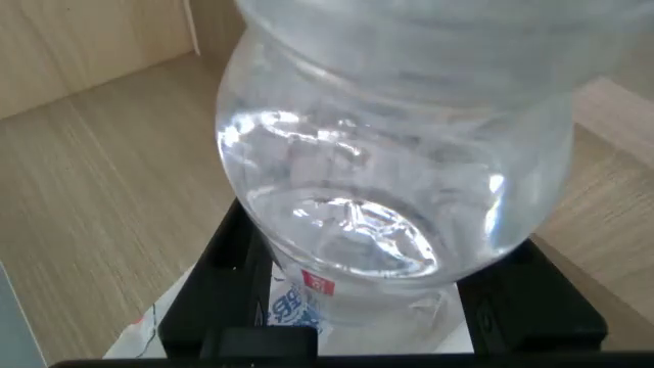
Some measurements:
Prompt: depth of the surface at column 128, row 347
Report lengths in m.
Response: 0.224 m

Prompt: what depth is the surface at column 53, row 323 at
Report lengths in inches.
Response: 11.2 in

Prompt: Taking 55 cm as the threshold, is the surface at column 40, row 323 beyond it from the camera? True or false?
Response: False

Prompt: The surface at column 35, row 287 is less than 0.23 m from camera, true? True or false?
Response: False

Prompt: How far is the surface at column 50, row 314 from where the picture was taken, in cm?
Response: 28.8 cm

